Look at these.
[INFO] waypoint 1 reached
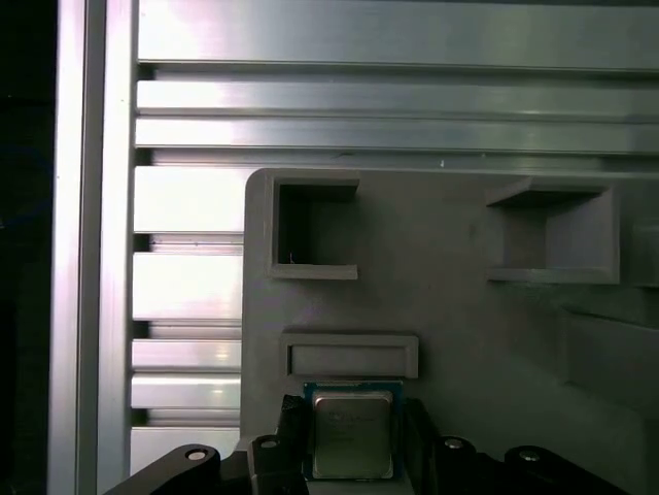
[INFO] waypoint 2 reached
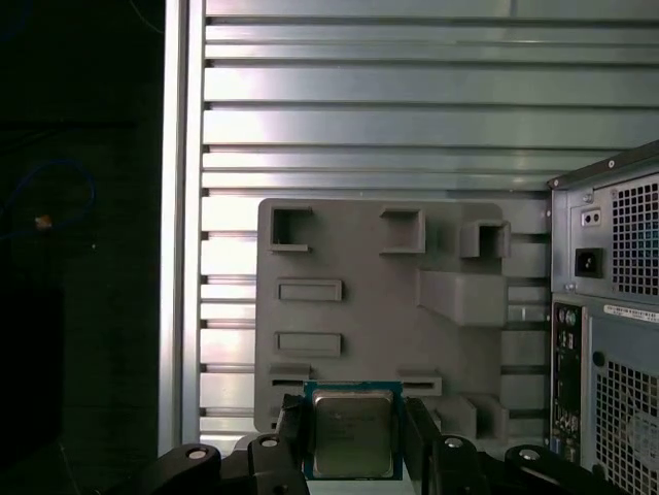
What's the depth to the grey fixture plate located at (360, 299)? 36.1 cm
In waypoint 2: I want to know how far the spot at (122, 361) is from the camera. 121.8 cm
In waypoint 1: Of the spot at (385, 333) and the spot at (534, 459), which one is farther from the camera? the spot at (385, 333)
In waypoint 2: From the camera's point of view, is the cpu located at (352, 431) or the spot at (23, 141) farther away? the spot at (23, 141)
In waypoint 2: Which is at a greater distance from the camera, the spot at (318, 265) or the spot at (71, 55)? the spot at (71, 55)
